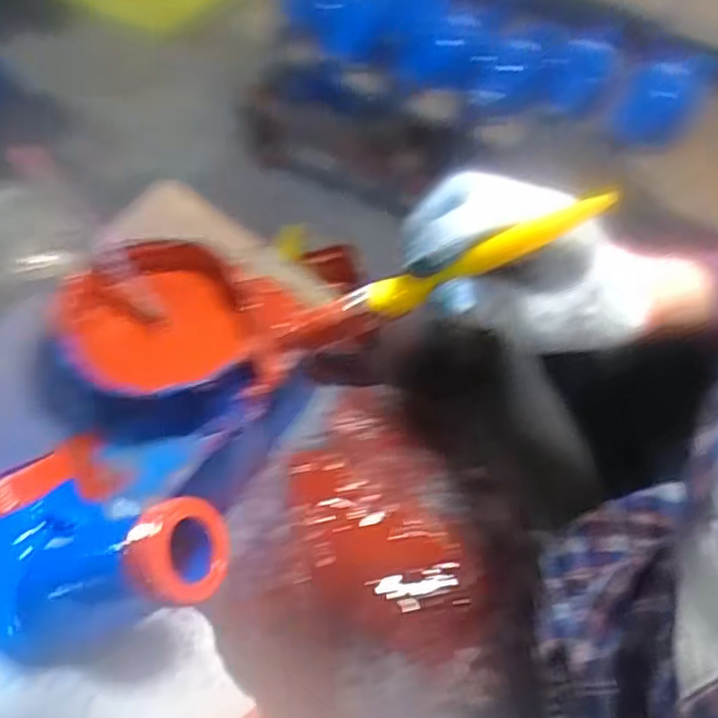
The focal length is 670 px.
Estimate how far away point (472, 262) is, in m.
0.312
